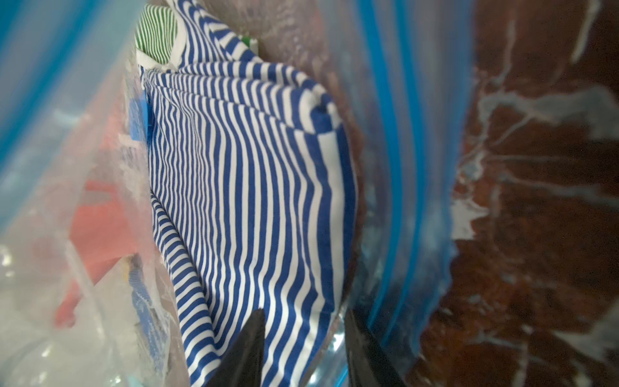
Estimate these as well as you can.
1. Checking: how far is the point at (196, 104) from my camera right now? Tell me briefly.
Somewhere near 144 mm.
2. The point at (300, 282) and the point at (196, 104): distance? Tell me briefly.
About 124 mm apart.
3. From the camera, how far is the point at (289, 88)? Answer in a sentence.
That's 88 mm.
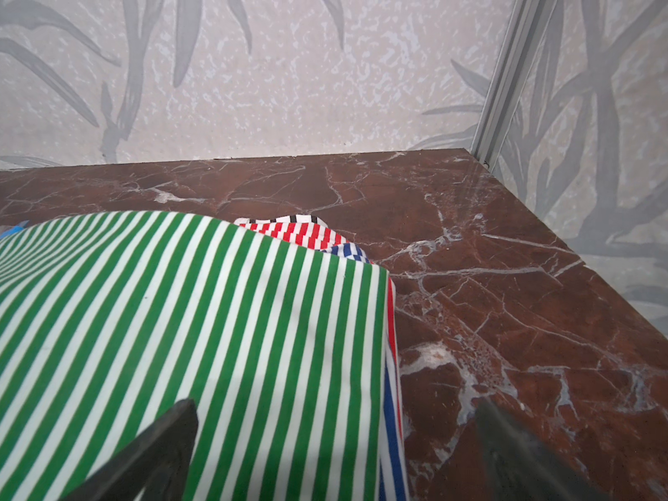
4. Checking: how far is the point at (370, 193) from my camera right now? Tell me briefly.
Somewhere near 357 mm.
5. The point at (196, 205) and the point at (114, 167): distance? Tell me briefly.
About 183 mm apart.
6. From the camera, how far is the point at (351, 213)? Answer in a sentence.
That's 325 mm.
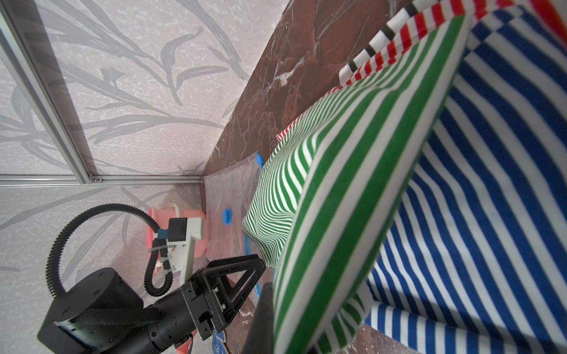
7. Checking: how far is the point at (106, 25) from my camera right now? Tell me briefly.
Somewhere near 347 mm.
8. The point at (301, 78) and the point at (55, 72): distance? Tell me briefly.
About 488 mm apart.
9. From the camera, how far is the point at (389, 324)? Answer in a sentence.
That's 154 mm.
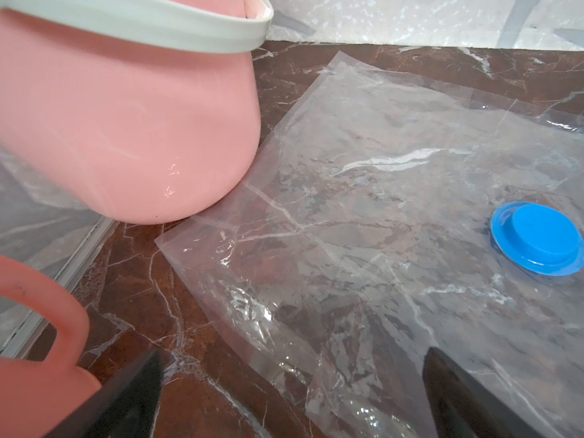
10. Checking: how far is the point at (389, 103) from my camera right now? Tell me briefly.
Somewhere near 267 mm.
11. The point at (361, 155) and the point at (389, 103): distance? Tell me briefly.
About 75 mm apart.
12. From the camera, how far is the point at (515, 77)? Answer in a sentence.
That's 266 mm.
